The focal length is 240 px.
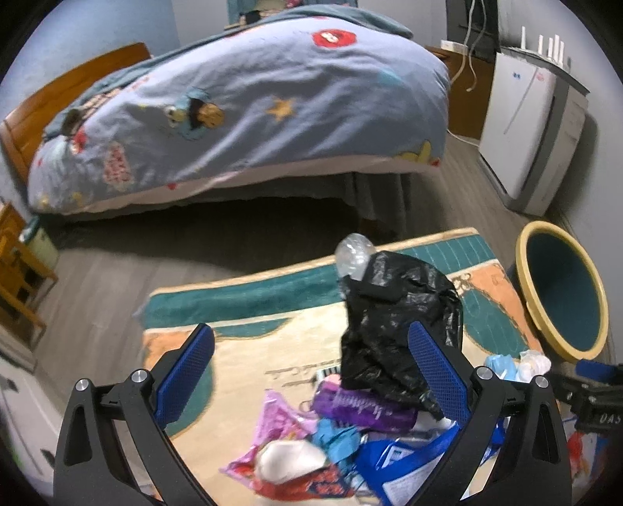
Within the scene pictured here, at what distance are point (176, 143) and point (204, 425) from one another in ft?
1.734

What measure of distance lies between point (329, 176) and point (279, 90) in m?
0.195

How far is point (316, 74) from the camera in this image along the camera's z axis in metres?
0.298

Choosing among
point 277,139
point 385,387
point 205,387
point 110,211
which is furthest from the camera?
point 110,211

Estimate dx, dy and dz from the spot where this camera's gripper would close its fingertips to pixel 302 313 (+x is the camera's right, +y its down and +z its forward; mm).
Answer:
(-10, 30, 141)

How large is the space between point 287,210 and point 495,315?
623 millimetres

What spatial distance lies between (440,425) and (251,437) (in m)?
0.182

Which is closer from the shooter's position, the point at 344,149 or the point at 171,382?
the point at 171,382

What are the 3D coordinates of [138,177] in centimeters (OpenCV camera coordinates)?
(-46.5, -21.4, 49.1)

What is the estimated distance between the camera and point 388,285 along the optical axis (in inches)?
8.21

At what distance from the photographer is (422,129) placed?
291 millimetres

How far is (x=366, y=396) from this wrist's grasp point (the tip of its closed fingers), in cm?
9.8

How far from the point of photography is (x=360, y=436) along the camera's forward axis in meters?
0.171

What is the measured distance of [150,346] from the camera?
0.816 ft

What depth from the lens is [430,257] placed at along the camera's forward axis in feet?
0.977

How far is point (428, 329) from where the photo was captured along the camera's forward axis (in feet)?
0.308

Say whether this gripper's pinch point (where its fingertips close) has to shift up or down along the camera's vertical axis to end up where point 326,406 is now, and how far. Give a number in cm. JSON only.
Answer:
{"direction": "down", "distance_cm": 8.6}

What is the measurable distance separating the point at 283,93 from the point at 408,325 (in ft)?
1.267

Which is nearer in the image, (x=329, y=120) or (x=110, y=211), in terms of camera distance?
(x=329, y=120)

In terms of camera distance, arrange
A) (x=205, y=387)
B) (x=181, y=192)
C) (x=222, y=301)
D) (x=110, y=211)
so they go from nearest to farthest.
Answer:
1. (x=205, y=387)
2. (x=222, y=301)
3. (x=181, y=192)
4. (x=110, y=211)

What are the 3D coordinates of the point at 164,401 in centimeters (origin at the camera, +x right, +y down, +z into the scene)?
(-4.9, 4.8, 5.8)

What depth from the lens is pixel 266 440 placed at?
0.543ft

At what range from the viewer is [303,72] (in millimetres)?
304

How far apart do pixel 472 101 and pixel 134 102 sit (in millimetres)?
1443

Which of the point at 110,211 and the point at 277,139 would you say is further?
the point at 110,211

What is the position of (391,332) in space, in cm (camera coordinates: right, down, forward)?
(6.1, 5.8, 17.1)

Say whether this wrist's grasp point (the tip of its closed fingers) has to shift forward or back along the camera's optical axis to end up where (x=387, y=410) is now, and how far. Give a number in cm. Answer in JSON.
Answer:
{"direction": "forward", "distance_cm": 2.7}
